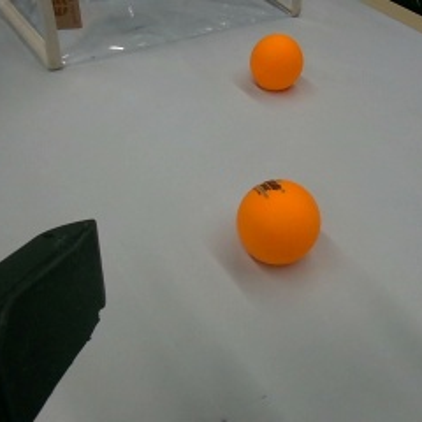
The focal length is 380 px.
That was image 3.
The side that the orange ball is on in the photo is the right.
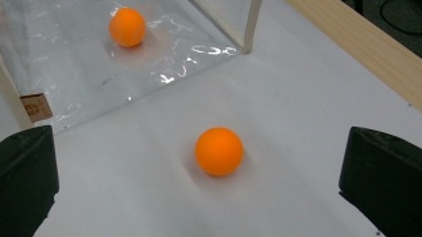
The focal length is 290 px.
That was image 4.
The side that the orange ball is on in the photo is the left.
